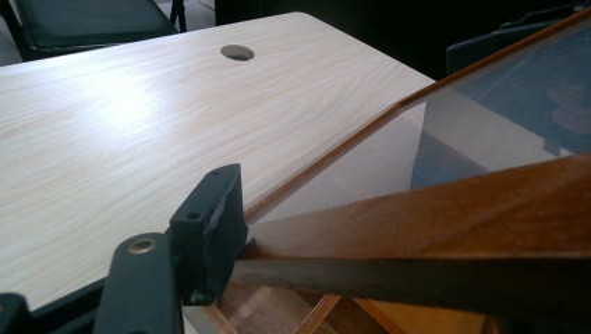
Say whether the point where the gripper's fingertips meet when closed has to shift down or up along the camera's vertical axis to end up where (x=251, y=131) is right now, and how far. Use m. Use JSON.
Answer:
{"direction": "up", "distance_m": 0.047}

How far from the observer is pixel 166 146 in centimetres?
29.0

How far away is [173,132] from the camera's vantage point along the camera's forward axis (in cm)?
30.5

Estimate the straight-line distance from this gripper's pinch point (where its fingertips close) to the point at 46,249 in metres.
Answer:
0.21

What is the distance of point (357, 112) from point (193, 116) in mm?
208

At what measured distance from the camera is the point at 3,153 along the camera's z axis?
0.25m

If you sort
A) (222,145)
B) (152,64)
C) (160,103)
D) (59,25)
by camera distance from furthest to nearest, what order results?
(59,25), (152,64), (160,103), (222,145)

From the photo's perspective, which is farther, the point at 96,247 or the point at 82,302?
the point at 96,247

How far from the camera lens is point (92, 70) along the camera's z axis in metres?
0.35

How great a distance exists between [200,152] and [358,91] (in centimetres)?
25.5

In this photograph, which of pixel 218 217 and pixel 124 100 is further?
pixel 124 100

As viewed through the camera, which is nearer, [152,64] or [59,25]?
[152,64]

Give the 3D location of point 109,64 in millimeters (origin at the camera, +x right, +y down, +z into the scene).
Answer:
(-225, -124, 363)

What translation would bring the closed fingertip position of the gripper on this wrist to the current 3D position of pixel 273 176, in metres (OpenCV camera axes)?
(-0.031, 0.001, 0.179)

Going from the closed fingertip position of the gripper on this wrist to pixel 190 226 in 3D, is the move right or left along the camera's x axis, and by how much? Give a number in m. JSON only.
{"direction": "left", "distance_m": 0.036}

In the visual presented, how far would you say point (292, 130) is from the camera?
1.141 ft

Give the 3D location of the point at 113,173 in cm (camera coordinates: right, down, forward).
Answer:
(-15.6, 0.5, 25.7)

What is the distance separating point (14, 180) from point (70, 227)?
6.7 cm

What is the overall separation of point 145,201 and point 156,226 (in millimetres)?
26

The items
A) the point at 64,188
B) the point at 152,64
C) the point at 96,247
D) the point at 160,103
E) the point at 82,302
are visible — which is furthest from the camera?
the point at 152,64

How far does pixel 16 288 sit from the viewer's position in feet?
0.61

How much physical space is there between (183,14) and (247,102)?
2.727 feet

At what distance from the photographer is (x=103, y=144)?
10.91 inches

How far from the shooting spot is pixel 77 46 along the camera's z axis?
81.0 centimetres

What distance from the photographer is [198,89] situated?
0.36 metres

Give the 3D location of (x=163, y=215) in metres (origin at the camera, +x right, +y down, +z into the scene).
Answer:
(-0.105, 0.038, 0.240)

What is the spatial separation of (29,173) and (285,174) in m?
0.21
